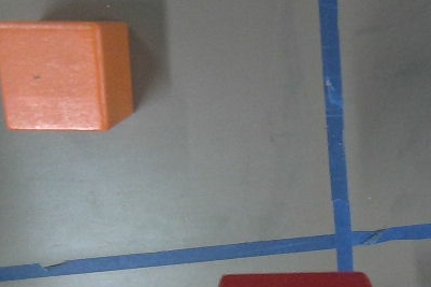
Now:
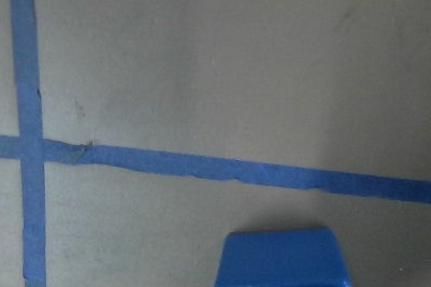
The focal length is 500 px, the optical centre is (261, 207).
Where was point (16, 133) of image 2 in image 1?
[333, 232]
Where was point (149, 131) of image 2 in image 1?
[425, 212]
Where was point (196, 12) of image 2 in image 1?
out of view
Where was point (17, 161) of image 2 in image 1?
[334, 249]
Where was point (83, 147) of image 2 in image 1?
[379, 232]
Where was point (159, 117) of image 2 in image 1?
out of view
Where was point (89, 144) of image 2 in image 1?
[383, 229]
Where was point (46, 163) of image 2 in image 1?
[353, 247]
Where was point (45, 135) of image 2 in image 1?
[353, 229]
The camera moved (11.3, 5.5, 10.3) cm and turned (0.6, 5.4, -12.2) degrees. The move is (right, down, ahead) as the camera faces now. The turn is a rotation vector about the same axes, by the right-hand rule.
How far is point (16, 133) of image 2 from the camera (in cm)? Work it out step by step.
Same point in image 1: (333, 232)
Lens distortion: small
With the camera's turn undone = (333, 232) rotated by (-0.6, -5.4, 12.2) degrees = (278, 247)
Shift in x = 278 - 16 = 262 px
Pixels from centre = 278 - 261 = 17 px
Depth = (focal length * move right - pixels from centre * move ahead) / shift = (500 * 11.3 - 17 * 10.3) / 262 = (5650 - 175.1) / 262 = 5474.9 / 262 = 20.9 cm
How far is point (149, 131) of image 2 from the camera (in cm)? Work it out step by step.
Same point in image 1: (425, 212)
Lens distortion: small
With the camera's turn undone = (425, 212) rotated by (-0.6, -5.4, 12.2) degrees = (369, 246)
Shift in x = 369 - 149 = 220 px
Pixels from centre = 369 - 261 = 108 px
Depth = (focal length * move right - pixels from centre * move ahead) / shift = (500 * 11.3 - 108 * 10.3) / 220 = (5650 - 1112.4) / 220 = 4537.6 / 220 = 20.6 cm
